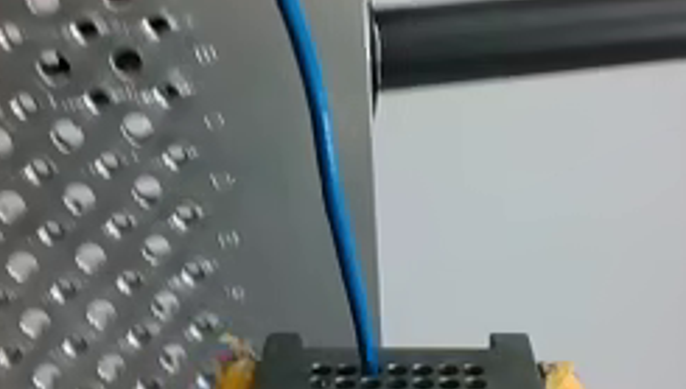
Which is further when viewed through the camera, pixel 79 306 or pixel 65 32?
pixel 79 306

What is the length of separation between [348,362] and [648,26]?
0.23m

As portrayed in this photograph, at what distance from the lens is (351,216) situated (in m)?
0.28

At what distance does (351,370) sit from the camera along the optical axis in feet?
0.40

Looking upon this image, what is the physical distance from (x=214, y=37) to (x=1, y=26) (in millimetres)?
58

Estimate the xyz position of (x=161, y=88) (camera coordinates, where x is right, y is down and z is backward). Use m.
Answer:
(-0.054, -0.031, -0.258)

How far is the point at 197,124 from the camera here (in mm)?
263

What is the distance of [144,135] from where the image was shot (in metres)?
0.26

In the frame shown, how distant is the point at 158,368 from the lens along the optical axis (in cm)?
28.5

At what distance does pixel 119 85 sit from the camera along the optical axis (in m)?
0.26

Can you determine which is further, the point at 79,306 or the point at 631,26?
the point at 631,26

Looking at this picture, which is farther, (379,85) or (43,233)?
(379,85)

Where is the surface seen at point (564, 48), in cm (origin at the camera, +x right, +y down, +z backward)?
(8.0, -5.2, -30.7)

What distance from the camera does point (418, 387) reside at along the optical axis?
4.71 inches

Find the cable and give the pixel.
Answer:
[326, 152]

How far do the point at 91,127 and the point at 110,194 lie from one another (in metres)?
0.02

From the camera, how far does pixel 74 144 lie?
259 mm

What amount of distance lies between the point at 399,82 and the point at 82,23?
109 mm
